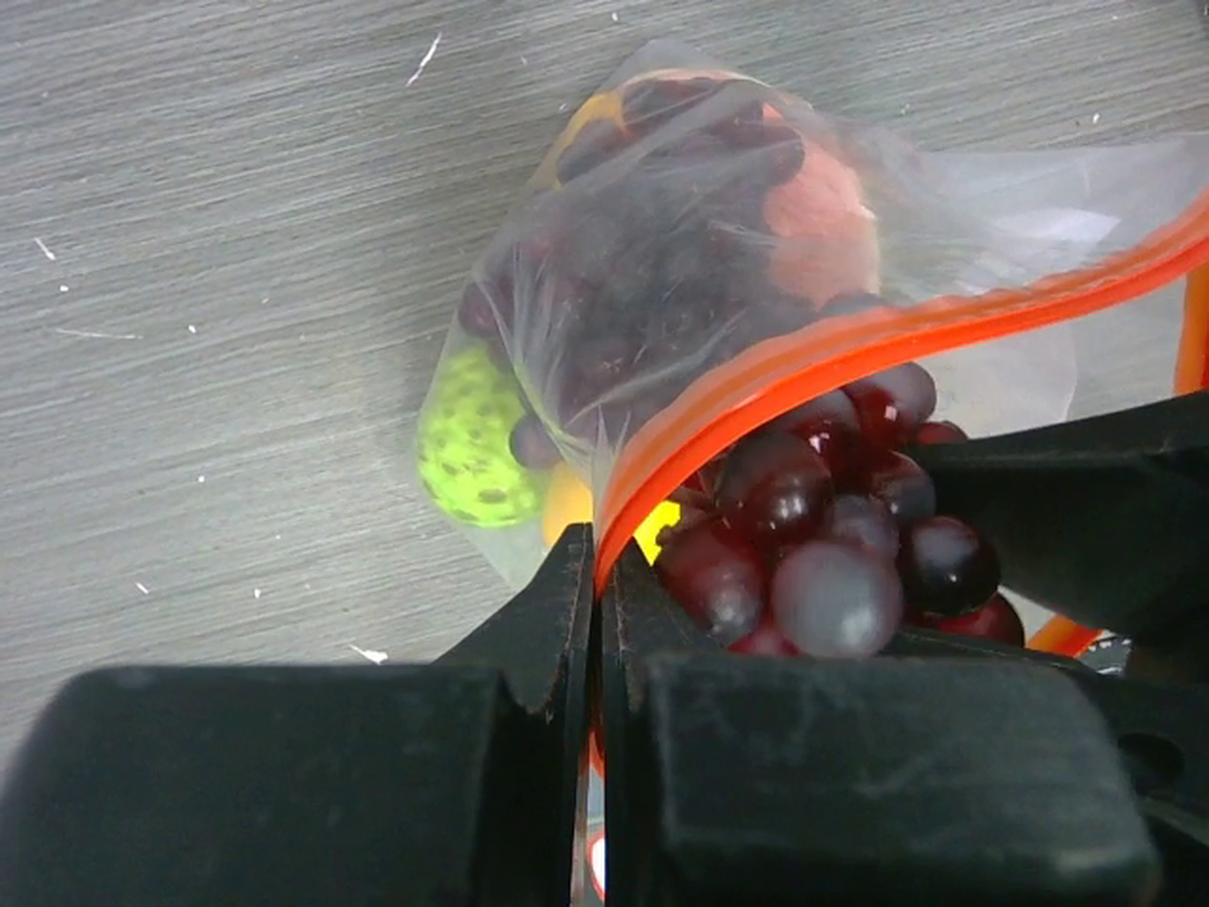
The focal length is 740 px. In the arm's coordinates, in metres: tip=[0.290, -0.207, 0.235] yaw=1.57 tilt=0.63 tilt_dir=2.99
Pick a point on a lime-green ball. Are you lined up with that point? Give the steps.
Lime-green ball: at (476, 462)
Going straight down, the gripper lands at: (551, 376)
Error right in the image ≈ -0.035 m
Error up in the image ≈ -0.035 m
Image right, in the arm's axes = (cos(yaw), sin(yaw)) = (cos(1.57), sin(1.57)) = (0.001, 1.000)
Image up, in the arm's axes = (-sin(yaw), cos(yaw)) = (-1.000, 0.001)
Move = error right × image right + error up × image up = -0.035 × (0.001, 1.000) + (-0.035) × (-1.000, 0.001) = (0.035, -0.035) m
New position = tip + move = (0.290, -0.207) + (0.035, -0.035) = (0.325, -0.242) m
Length of the move = √(0.035² + (-0.035)²) = 0.049 m
Lined up (within 0.02 m)? 0.049 ≥ 0.02, so no
